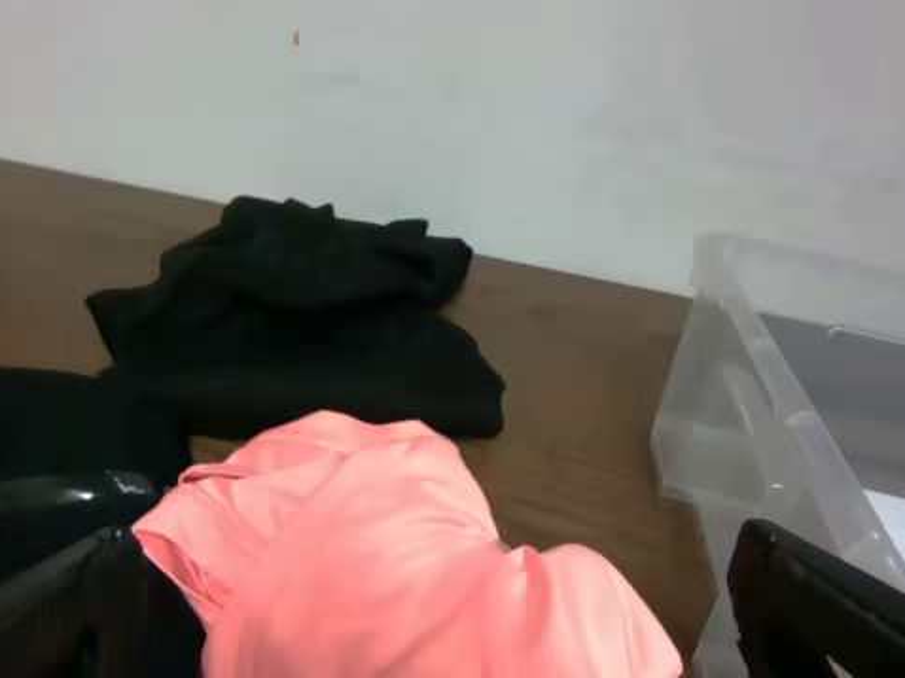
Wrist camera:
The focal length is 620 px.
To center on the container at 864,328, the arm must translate right.
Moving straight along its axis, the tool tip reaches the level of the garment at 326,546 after 109 millimeters.
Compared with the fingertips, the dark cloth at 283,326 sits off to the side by 84 millimeters to the left.
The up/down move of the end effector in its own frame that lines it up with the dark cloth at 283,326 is 82 millimeters down.
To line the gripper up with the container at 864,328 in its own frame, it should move 270 millimeters to the right and 87 millimeters down.
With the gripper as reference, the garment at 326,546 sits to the left.
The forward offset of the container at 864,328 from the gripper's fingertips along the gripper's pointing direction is 269 millimeters.
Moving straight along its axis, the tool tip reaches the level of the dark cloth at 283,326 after 260 millimeters.
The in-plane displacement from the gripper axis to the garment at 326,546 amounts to 38 millimeters to the left and 107 millimeters down.
